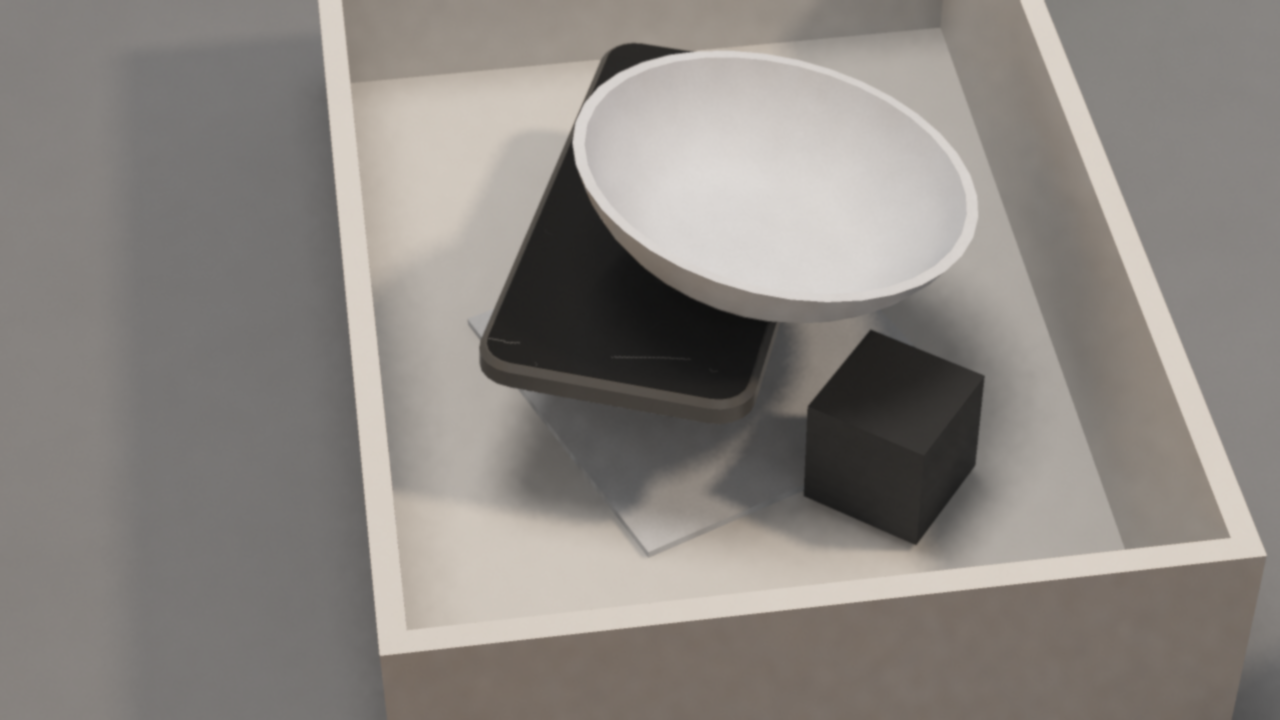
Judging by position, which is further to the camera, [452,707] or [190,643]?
[190,643]

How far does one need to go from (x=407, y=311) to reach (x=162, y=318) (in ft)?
0.23

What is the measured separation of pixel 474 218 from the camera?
0.83 metres

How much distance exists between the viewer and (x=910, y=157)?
761mm

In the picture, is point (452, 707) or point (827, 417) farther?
point (827, 417)

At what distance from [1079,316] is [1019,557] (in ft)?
0.23

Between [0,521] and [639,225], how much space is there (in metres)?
0.19

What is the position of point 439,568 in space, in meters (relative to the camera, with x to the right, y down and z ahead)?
(-0.052, 0.054, 0.730)

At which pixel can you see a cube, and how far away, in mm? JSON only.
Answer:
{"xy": [892, 436], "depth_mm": 712}

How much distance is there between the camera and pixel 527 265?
746 millimetres

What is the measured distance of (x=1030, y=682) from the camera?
25.73 inches

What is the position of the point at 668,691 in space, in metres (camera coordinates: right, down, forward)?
(0.006, 0.075, 0.637)

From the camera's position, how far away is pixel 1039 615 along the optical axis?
637 mm

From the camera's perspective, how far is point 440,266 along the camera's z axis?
2.669 feet

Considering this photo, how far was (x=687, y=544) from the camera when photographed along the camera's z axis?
28.93 inches

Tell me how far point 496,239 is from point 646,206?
0.283ft

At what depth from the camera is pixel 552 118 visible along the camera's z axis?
0.86 m

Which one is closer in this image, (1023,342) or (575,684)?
(575,684)
